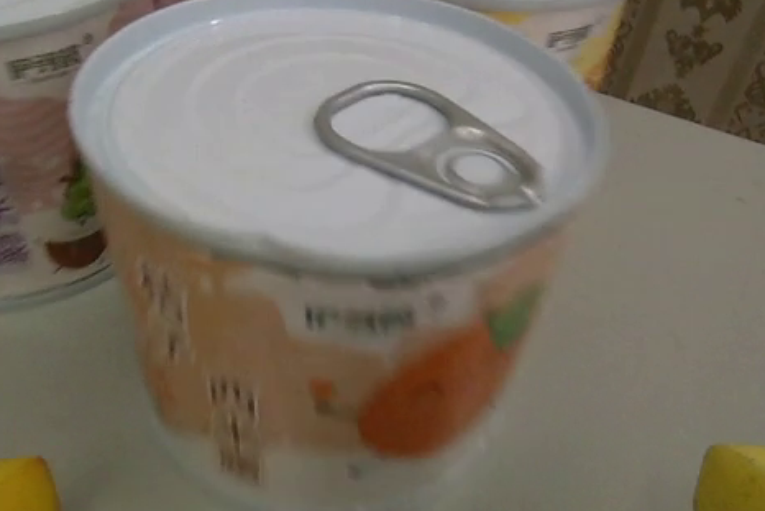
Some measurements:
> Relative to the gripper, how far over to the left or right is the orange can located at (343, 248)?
0.4 centimetres to the left
